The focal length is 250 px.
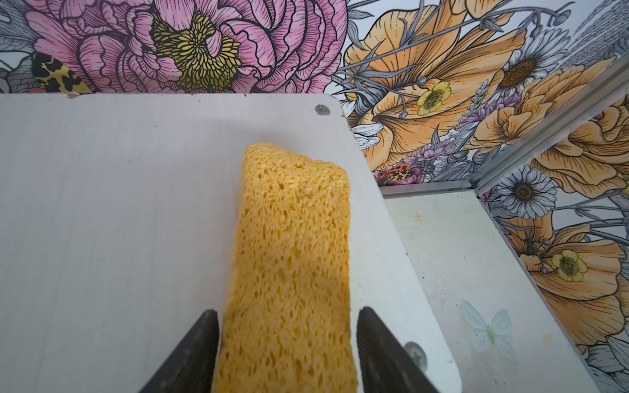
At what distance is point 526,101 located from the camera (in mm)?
526

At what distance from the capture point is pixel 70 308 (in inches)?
3.89

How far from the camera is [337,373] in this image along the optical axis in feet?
0.262

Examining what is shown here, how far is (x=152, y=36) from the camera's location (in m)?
0.248

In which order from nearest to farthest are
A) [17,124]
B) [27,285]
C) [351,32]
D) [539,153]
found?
[27,285] → [17,124] → [351,32] → [539,153]

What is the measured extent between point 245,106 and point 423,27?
0.928ft

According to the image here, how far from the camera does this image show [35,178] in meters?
0.118

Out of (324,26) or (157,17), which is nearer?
(157,17)

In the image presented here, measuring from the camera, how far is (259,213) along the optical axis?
10.1 cm

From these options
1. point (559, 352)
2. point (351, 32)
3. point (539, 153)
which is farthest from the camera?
point (539, 153)

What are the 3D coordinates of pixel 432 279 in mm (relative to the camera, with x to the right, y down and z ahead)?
(240, 159, 559)

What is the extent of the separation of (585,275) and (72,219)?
847mm

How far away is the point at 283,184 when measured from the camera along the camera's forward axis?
0.108m

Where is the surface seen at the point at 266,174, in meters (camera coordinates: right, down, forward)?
(-0.022, -0.010, 0.110)

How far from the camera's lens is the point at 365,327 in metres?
0.088

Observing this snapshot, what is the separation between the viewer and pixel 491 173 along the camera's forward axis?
0.712m

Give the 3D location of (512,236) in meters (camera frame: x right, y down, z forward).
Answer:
(0.512, 0.094, 0.721)

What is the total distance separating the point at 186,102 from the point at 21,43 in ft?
0.742

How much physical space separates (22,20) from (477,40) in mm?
542

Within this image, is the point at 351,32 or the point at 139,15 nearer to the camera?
the point at 139,15

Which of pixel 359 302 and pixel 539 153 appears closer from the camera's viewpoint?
pixel 359 302

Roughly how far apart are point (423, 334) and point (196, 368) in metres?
0.110

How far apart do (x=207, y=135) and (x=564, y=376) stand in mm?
731
